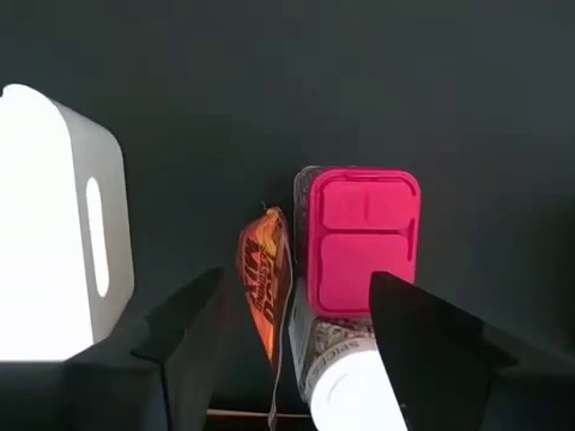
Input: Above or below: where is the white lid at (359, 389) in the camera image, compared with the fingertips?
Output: below
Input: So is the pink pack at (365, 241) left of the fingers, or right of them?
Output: right
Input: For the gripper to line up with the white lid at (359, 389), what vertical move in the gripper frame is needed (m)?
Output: down: 0.060 metres
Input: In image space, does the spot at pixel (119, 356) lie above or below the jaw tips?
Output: below
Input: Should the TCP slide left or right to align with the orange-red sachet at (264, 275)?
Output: left
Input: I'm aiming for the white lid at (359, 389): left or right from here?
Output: right
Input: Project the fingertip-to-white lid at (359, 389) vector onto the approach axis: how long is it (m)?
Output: 0.023 metres
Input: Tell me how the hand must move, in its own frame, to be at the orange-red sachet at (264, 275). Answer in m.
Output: left: 0.011 metres, down: 0.031 metres and forward: 0.059 metres
